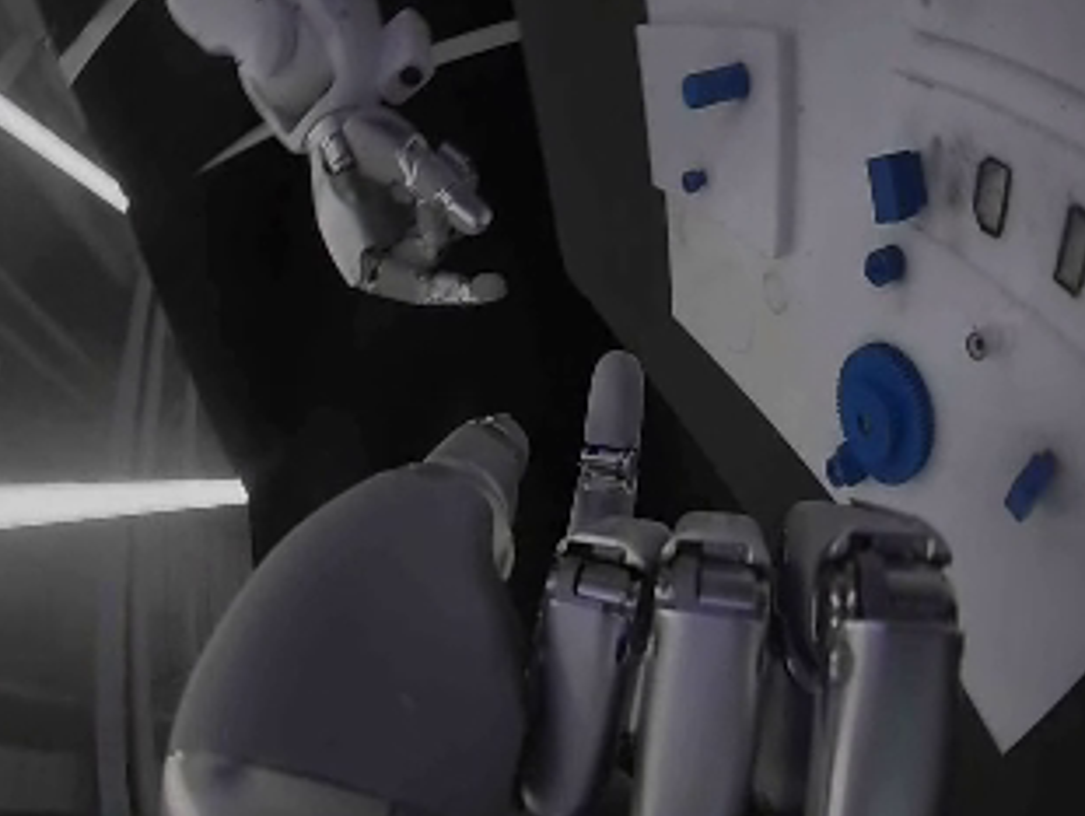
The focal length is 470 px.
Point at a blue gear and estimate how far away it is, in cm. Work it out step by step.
Position in the image: (883, 408)
Edges: (882, 481), (888, 344)
Apparent size = √((888 - 882)² + (481 - 344)²) = 137 px
Actual size ≈ 5.8 cm
Depth = focal length × actual size / apparent size = 470 × 5.8 / 137 = 19.9 cm
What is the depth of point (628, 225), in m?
0.490
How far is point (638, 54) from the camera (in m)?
0.334
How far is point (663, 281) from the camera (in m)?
0.457
